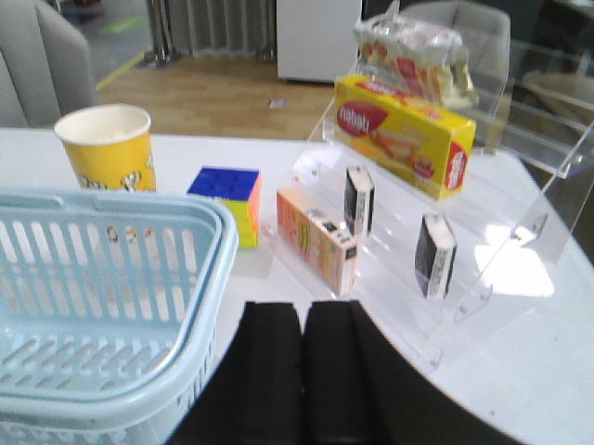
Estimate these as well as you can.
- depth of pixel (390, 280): 616 mm
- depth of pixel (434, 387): 82 mm
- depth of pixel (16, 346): 512 mm
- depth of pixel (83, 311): 521 mm
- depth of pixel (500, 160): 890 mm
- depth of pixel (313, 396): 82 mm
